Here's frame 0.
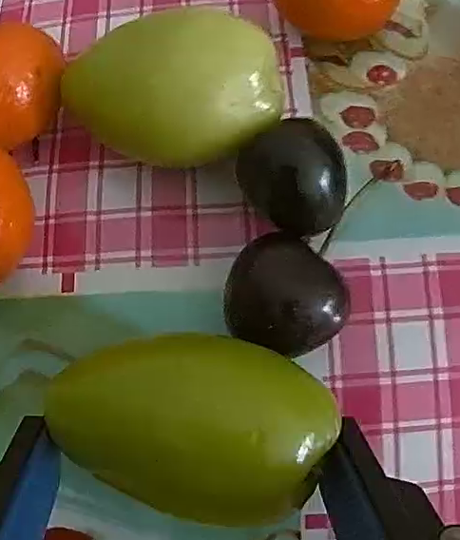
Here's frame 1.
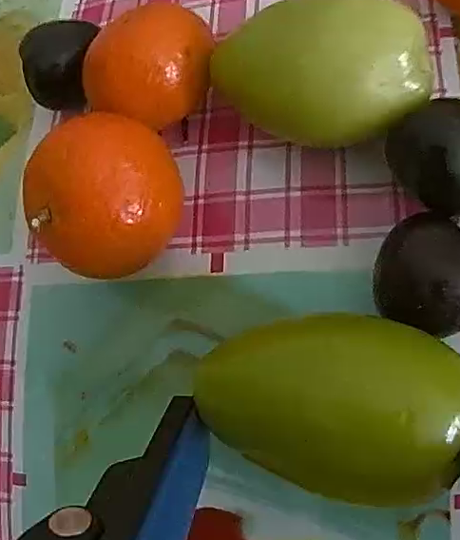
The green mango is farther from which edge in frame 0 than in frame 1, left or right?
right
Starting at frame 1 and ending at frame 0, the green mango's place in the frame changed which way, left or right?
left
